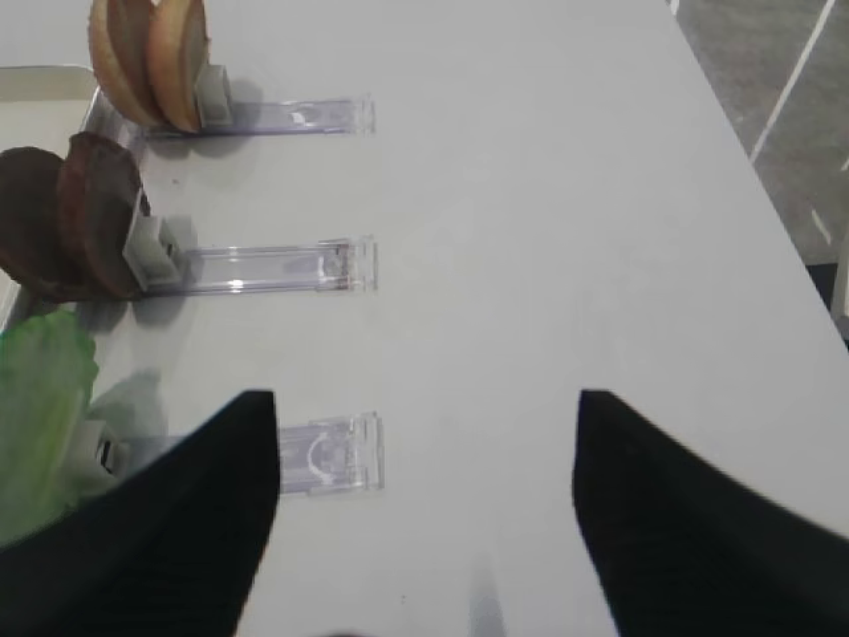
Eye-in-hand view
Looking down the gripper's axis, the fingertips are behind the lettuce by 0.149 m.
From the hand's current position, the lettuce is to the left.
